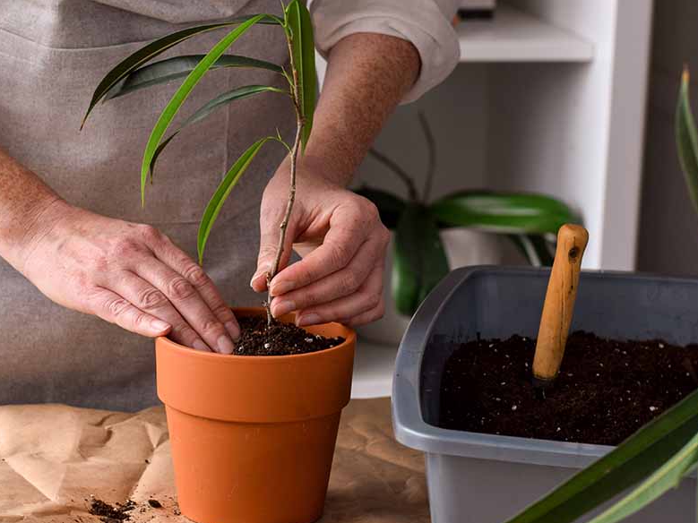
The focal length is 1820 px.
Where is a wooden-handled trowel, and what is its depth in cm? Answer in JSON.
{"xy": [559, 304], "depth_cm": 125.3}
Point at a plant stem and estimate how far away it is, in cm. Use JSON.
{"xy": [290, 191], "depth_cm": 131.0}
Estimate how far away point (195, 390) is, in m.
1.254
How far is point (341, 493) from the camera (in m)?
1.360
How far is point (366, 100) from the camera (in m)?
1.601
